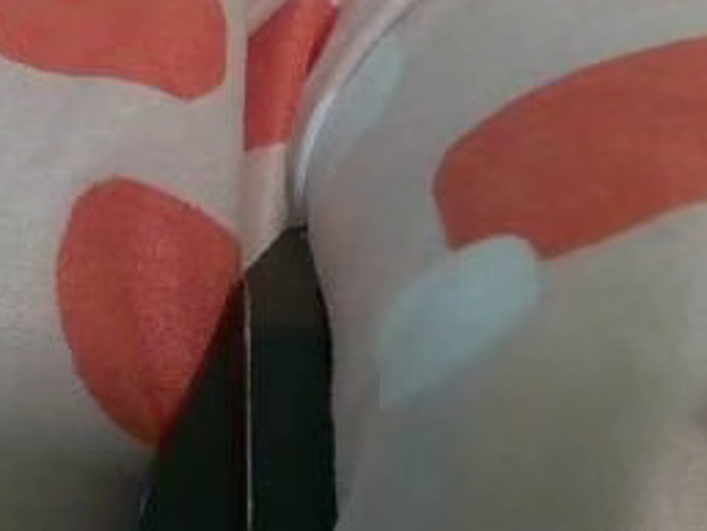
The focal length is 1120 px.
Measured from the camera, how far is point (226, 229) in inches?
3.68

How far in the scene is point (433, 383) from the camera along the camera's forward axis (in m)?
0.065

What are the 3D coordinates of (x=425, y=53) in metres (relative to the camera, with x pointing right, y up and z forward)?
(0.006, 0.018, 0.095)

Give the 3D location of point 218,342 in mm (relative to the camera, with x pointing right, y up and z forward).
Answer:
(-10, -6, 87)

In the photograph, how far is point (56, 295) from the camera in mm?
83

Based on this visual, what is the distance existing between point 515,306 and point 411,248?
12 mm

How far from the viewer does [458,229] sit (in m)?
0.070

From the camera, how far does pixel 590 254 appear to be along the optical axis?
2.47 inches

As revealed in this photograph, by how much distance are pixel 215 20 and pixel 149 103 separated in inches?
0.59

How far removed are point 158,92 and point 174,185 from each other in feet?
0.034

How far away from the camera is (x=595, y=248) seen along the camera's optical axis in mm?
63

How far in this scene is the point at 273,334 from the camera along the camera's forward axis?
83 millimetres

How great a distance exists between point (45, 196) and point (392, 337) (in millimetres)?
33

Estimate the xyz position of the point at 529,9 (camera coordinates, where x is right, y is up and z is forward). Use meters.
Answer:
(0.014, 0.021, 0.091)

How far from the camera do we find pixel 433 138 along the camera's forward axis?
3.20 inches

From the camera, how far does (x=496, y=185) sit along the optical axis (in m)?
0.071
